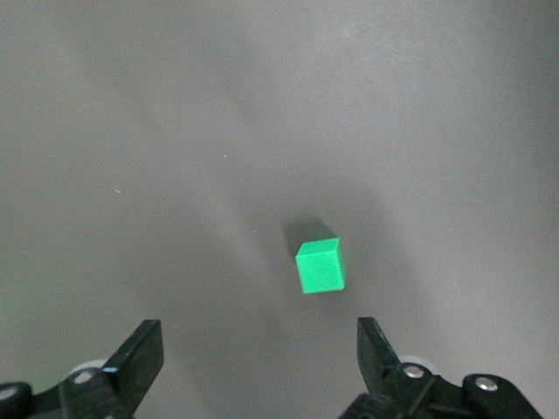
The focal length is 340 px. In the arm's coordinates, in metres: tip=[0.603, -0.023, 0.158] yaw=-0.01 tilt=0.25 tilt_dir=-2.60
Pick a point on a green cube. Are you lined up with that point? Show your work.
Green cube: at (320, 266)
Going straight down, the gripper lands at: (302, 254)
Error right in the image ≈ 0.016 m
Error up in the image ≈ -0.009 m
Image right, in the arm's axes = (cos(yaw), sin(yaw)) = (cos(-0.01), sin(-0.01)) = (1.000, -0.010)
Image up, in the arm's axes = (-sin(yaw), cos(yaw)) = (0.010, 1.000)
Move = error right × image right + error up × image up = 0.016 × (1.000, -0.010) + (-0.009) × (0.010, 1.000) = (0.016, -0.009) m
Target = tip + move = (0.603, -0.023) + (0.016, -0.009) = (0.619, -0.032) m
Length of the move = √(0.016² + (-0.009)²) = 0.018 m
Lined up (within 0.02 m)? 0.018 < 0.02, so yes
